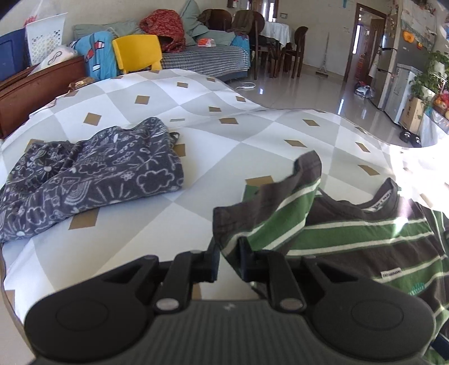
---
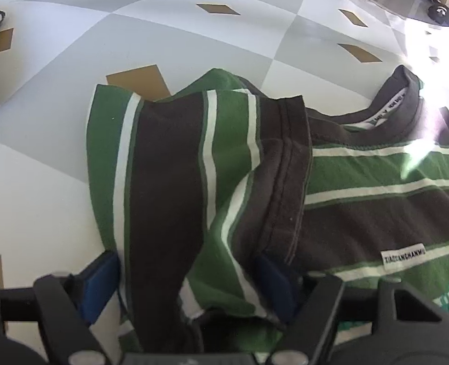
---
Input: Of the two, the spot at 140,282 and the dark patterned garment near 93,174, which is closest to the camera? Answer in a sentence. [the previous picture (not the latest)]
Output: Of the spot at 140,282 and the dark patterned garment near 93,174, the camera is closer to the spot at 140,282.
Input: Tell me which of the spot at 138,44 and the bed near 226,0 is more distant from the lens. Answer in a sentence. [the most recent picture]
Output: Given the spot at 138,44 and the bed near 226,0, the farther one from the lens is the bed near 226,0.
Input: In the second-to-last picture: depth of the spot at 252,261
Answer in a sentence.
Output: As far as I can tell, the spot at 252,261 is 98 millimetres from the camera.
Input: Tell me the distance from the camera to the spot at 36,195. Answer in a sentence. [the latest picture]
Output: The distance between the lens and the spot at 36,195 is 177 millimetres.
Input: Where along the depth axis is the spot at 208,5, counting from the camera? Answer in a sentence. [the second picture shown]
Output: The spot at 208,5 has a depth from the camera of 376 millimetres.
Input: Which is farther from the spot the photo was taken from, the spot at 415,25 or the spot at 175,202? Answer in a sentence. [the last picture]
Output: Between the spot at 415,25 and the spot at 175,202, the object deeper in the scene is the spot at 415,25.
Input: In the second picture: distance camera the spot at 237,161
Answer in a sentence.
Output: Relative to the camera, the spot at 237,161 sits at a depth of 199 millimetres.
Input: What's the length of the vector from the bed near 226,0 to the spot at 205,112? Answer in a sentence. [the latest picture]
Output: A string stretched from the bed near 226,0 to the spot at 205,112 would measure 280 millimetres.
